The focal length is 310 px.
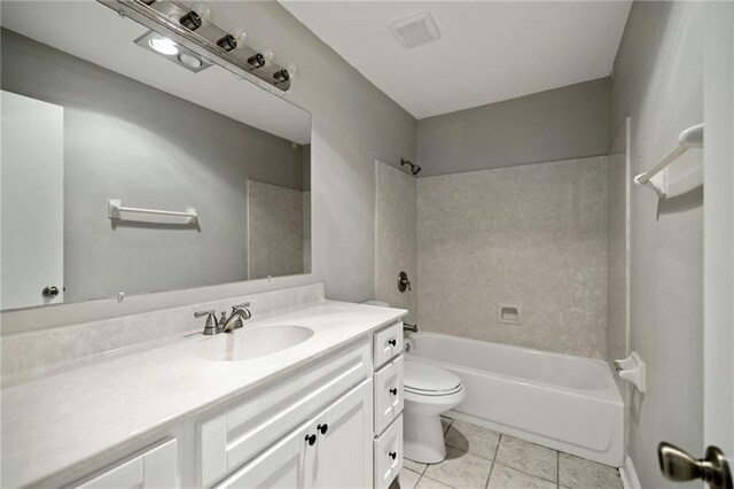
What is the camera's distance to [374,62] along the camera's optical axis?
2104 mm

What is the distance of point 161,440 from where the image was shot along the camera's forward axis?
0.61 meters

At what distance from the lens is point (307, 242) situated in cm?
175

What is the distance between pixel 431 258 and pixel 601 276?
1296 mm

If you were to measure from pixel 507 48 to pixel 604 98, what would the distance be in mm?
944

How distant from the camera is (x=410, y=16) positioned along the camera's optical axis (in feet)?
5.52

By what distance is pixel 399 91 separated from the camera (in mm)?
2492

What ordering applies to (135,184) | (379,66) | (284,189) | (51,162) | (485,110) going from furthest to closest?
(485,110)
(379,66)
(284,189)
(135,184)
(51,162)

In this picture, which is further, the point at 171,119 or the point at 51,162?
the point at 171,119

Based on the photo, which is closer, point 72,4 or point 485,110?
point 72,4

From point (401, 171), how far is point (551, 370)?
6.47ft

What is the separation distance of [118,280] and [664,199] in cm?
182

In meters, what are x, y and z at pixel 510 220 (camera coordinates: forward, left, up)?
(2.61, -1.20, 0.20)

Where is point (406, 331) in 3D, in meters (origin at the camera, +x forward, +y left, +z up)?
(2.73, -0.35, -0.76)

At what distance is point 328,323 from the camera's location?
4.29ft

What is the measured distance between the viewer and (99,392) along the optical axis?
2.29 feet

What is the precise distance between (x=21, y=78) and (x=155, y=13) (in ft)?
1.59

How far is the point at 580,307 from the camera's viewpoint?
2.36 m

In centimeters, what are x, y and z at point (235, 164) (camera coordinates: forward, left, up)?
(141, 59, 36)

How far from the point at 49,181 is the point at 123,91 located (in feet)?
1.25

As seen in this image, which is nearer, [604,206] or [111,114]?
[111,114]

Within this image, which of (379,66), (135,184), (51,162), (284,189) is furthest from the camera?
(379,66)

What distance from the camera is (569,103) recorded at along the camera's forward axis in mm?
2414
